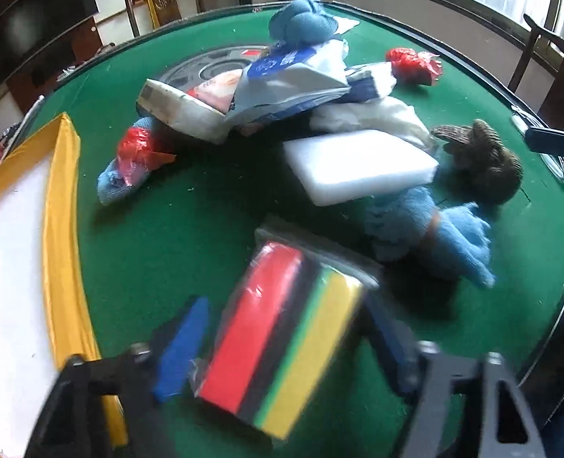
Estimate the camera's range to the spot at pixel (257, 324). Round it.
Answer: 9 cm
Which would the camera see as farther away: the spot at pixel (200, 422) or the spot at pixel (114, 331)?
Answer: the spot at pixel (114, 331)
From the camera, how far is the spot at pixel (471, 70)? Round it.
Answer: 30 cm
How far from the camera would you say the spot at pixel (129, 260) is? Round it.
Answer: 14 cm
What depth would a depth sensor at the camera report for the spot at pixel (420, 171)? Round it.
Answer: 11 cm
